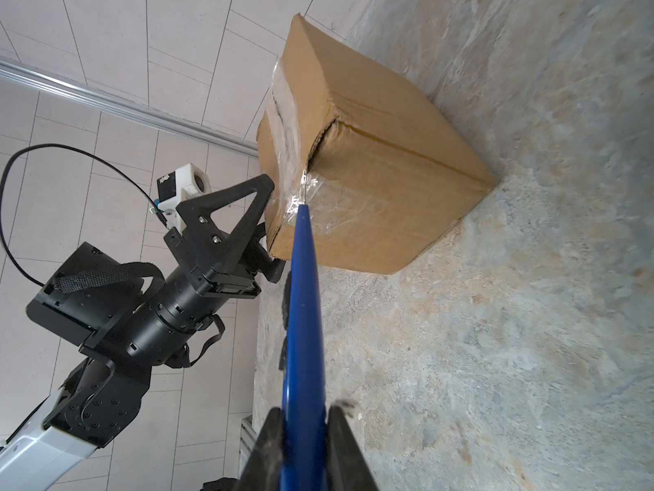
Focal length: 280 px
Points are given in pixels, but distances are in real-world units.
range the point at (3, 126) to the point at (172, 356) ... 72 cm.
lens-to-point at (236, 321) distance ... 74 cm.
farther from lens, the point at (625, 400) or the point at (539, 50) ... The point at (539, 50).
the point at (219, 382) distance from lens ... 69 cm.
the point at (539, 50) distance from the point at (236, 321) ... 74 cm.
